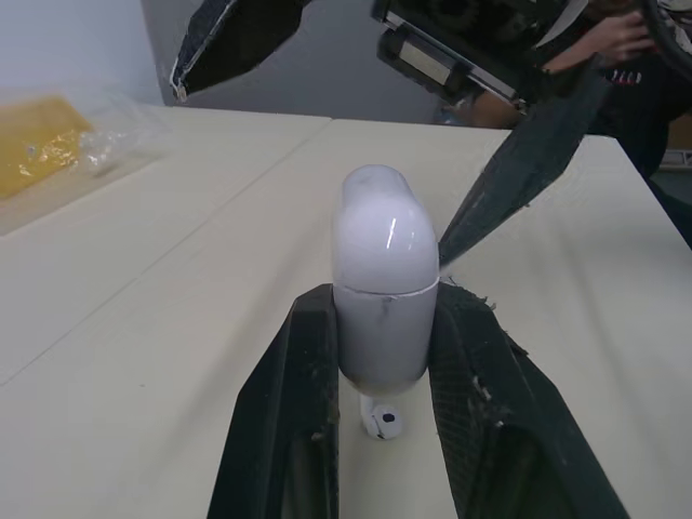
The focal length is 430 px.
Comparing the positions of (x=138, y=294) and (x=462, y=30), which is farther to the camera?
(x=138, y=294)

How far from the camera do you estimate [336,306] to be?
3.20 inches

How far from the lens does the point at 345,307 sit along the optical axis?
0.078 m

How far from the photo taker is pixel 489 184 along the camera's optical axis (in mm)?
99

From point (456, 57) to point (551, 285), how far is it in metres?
0.189

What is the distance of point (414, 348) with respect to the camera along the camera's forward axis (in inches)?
3.09

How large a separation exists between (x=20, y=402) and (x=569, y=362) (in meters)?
0.272

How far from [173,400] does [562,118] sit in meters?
0.193

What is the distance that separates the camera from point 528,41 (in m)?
0.122

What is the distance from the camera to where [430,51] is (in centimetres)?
12.6

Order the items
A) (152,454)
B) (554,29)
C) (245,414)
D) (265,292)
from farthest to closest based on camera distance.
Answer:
1. (265,292)
2. (152,454)
3. (554,29)
4. (245,414)

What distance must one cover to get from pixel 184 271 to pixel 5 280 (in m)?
0.127

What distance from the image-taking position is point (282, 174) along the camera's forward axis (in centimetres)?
44.7

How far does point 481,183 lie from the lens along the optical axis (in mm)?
101

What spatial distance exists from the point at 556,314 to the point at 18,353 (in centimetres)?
30.4

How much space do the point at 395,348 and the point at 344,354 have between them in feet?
0.035

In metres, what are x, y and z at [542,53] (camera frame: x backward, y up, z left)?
(-0.124, 0.062, -0.059)

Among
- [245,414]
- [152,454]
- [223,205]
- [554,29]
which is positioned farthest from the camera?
[223,205]

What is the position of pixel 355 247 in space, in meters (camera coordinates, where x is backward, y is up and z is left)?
(-0.076, 0.003, -0.002)

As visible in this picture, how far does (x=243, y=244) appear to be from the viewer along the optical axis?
32.2 centimetres

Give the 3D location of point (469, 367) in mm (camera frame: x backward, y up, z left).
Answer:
(-64, -16, -19)

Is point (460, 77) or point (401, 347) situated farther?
point (460, 77)

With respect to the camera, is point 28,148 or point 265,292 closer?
point 265,292
